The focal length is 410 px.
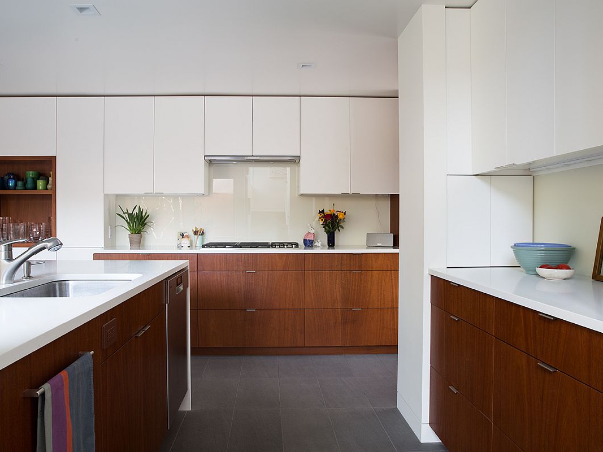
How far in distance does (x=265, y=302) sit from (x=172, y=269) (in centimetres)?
159

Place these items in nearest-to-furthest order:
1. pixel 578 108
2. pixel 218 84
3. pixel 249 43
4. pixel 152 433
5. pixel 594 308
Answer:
pixel 594 308 → pixel 578 108 → pixel 152 433 → pixel 249 43 → pixel 218 84

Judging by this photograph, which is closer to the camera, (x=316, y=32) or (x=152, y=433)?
(x=152, y=433)

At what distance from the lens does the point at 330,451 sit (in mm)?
2232

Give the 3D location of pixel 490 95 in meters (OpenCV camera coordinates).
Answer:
(1.00, -0.69, 2.23)

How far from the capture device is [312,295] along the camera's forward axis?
150 inches

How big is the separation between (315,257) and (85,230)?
2237 millimetres

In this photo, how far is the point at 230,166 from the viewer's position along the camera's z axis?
4.42m

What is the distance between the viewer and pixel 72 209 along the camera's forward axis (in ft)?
12.9

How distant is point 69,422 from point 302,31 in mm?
2526

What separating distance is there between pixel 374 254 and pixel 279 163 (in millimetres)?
1445

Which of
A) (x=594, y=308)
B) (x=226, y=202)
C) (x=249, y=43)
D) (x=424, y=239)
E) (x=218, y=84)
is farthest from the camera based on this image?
(x=226, y=202)

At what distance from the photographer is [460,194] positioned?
2.41 m

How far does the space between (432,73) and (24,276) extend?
7.80ft

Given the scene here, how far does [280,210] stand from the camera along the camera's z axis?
447cm

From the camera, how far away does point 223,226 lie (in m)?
4.42

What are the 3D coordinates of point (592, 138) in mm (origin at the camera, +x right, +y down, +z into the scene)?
(1057, -318, 1543)

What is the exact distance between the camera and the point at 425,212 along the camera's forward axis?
2.38m

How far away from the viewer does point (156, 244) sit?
436cm

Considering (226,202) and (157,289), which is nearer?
(157,289)

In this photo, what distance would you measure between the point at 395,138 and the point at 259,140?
1.34m

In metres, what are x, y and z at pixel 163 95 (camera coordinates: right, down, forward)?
(-1.35, -1.28, 3.99)

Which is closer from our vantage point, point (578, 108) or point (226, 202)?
point (578, 108)
